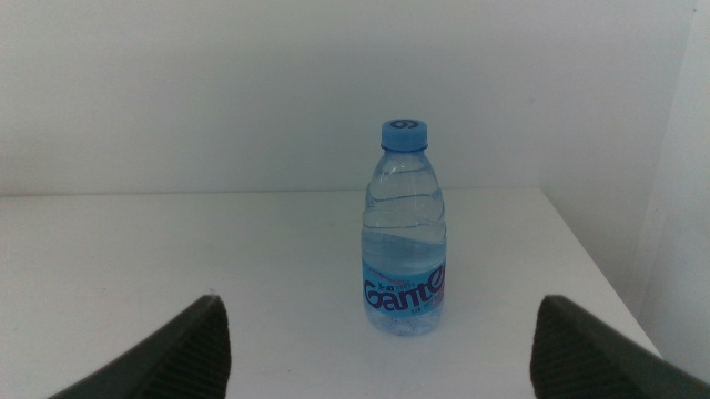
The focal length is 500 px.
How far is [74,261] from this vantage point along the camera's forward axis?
0.508 m

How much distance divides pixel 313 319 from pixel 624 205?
0.470 m

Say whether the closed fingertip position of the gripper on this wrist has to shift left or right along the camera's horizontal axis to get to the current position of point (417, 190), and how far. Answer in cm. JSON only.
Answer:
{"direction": "right", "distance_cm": 4.2}

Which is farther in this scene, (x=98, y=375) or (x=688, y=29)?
(x=688, y=29)

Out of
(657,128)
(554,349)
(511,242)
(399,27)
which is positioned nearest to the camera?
(554,349)

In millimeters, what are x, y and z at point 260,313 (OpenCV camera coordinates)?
(-74, 94, 425)

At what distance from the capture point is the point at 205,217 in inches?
23.53

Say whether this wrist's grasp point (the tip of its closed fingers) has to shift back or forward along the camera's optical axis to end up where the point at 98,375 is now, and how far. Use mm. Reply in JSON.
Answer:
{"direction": "back", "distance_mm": 38}

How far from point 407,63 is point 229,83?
0.702ft

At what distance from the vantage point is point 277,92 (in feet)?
1.988

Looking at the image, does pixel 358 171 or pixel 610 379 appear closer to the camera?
pixel 610 379

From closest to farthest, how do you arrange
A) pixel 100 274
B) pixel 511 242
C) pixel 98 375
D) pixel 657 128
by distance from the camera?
pixel 98 375 → pixel 100 274 → pixel 511 242 → pixel 657 128

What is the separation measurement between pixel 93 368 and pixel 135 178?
0.343 metres

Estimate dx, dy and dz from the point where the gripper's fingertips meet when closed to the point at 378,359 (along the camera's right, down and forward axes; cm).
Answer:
(1.6, 8.4, 25.2)

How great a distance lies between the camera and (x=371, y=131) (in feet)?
2.049

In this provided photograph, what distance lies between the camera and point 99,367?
14.49 inches

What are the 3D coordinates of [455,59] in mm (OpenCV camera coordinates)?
(125, -166, 584)

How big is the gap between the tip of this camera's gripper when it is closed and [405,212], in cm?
23.7

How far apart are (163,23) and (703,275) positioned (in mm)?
648

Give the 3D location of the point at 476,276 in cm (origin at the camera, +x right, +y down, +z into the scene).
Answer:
(12.0, 6.9, 46.8)

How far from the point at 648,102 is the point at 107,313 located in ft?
2.048

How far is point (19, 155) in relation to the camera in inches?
25.60

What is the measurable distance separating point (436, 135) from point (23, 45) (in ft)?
1.649

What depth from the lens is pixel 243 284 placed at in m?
0.465

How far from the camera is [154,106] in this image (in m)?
0.618

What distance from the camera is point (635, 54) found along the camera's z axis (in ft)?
1.884

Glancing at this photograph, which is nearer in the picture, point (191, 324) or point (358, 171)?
point (191, 324)
